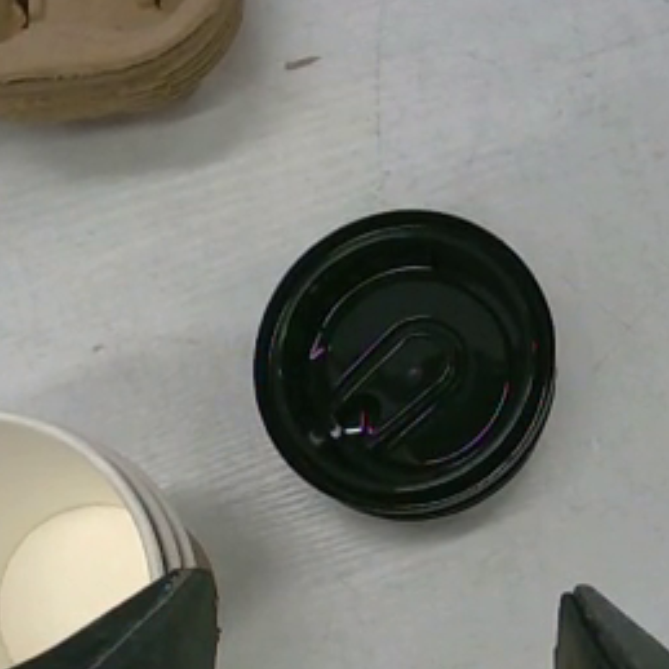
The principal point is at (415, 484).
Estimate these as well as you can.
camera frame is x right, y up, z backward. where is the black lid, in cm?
-0.3, 4.5, -30.9
